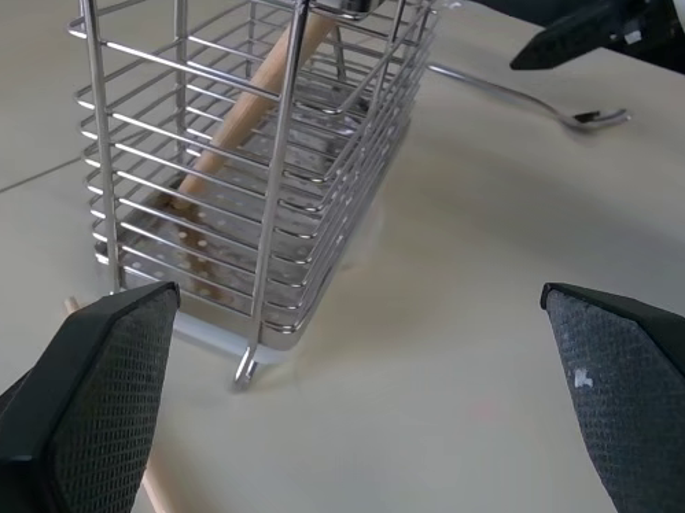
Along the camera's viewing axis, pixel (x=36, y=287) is 21.3 centimeters out.
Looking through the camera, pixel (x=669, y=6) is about 34.2 centimeters away.
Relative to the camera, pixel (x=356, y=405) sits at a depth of 20.1 centimeters.
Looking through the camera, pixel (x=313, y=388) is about 20.2 centimeters away.
